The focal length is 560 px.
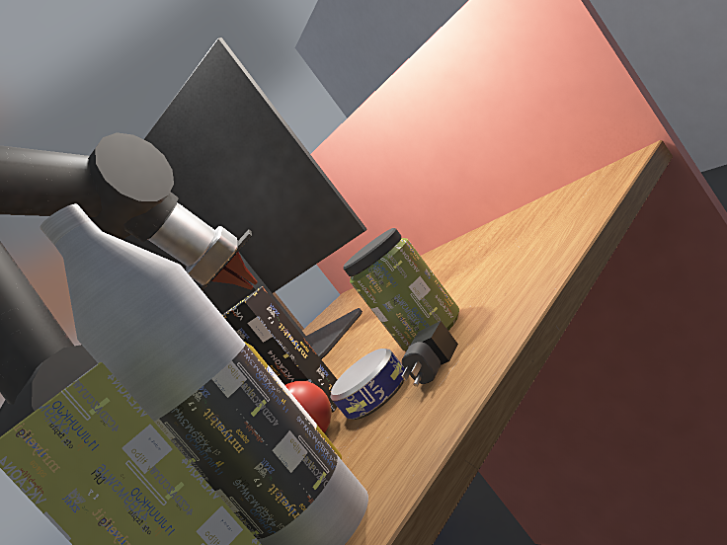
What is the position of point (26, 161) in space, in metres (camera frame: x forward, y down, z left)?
(0.668, -0.133, 0.402)

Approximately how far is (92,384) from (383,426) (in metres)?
0.301

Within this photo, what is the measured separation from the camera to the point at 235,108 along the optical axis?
867 mm

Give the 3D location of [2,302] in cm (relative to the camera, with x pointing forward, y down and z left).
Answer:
(58.5, 3.1, 37.6)

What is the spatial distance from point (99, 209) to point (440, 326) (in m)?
0.479

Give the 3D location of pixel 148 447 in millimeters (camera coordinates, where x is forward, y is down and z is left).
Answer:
(313, 98, 120)

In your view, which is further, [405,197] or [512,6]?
[405,197]

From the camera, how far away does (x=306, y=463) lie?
406mm

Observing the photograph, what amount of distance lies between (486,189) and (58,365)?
69.8 cm

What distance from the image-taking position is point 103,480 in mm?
302

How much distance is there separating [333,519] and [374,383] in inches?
7.46

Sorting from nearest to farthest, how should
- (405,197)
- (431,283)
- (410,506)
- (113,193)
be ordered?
1. (410,506)
2. (431,283)
3. (113,193)
4. (405,197)

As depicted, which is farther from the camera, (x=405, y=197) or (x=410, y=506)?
(x=405, y=197)

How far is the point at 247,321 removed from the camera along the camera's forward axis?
0.663m

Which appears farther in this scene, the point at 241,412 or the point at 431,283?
the point at 431,283

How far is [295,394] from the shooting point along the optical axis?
0.607m

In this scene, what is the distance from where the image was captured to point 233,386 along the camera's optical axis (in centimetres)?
39.3

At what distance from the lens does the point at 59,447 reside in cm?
29.6

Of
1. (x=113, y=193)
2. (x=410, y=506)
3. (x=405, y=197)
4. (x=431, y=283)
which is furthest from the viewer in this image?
(x=405, y=197)

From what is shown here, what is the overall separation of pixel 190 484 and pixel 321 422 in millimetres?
295

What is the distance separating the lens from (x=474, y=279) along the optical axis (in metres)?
0.758

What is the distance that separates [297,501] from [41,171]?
0.526 metres

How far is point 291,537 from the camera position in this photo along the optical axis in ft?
1.306
